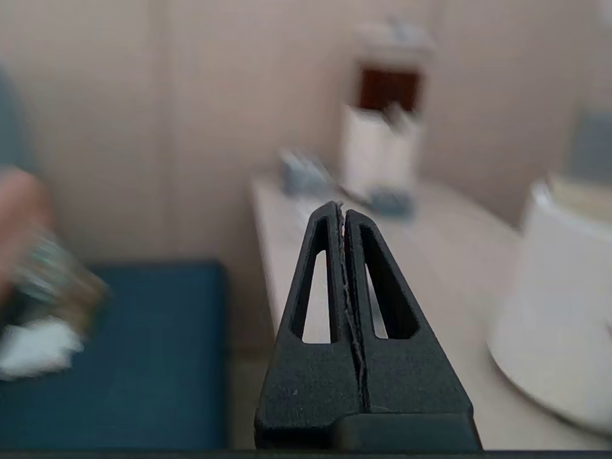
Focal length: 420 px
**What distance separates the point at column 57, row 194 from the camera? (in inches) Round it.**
50 inches, roughly.

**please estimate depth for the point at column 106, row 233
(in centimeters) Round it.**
Roughly 136 centimeters.

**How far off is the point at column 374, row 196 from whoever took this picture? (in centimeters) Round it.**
That's 110 centimeters.

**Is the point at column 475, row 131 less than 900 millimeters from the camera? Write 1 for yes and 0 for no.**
0

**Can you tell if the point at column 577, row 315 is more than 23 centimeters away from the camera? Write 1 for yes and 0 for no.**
1

